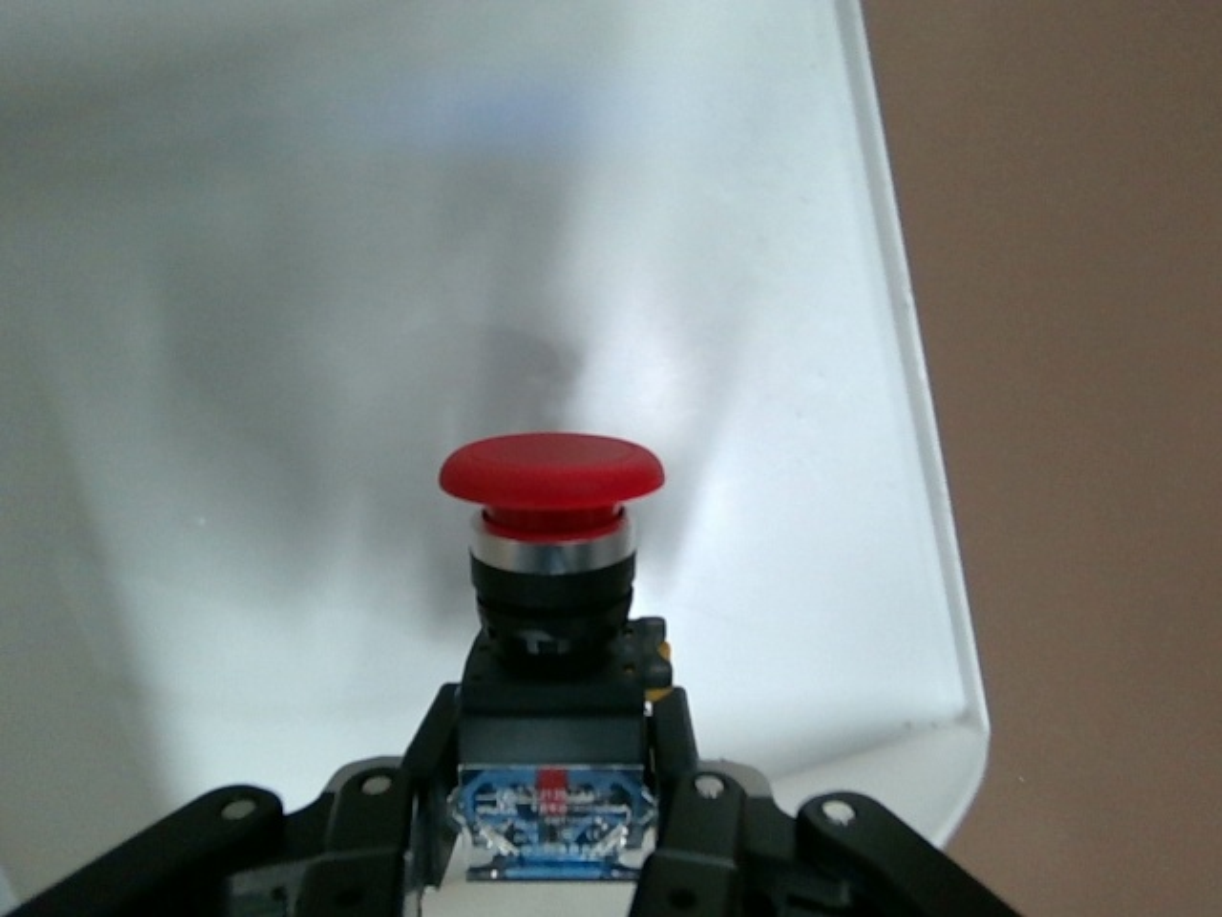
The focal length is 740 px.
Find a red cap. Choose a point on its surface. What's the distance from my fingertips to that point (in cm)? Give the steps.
Where the fingertips would meet: at (567, 730), depth ≈ 16.4 cm
Red cap: at (545, 486), depth ≈ 12.4 cm
Forward = object depth − fingertip depth = 12.4 − 16.4 = -4.0 cm
Right of the fingertips ≈ -0.1 cm
Down from the fingertips ≈ -5.6 cm
Distance = √(forward² + right² + down²) = √((-4.0)² + (-0.1)² + (-5.6)²) = 6.9 cm
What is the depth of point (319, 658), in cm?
19.7
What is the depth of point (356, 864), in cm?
9.3
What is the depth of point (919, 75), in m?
0.31
